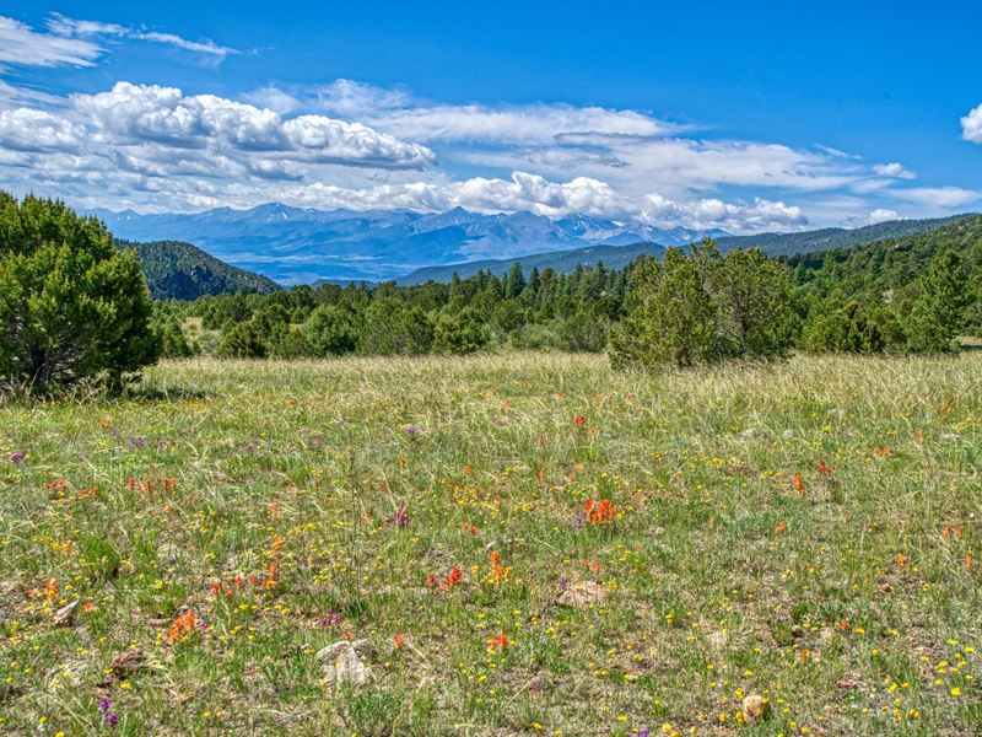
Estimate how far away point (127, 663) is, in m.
4.383
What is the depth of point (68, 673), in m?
4.230
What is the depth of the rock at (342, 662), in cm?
442.2
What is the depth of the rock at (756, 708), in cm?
395.1
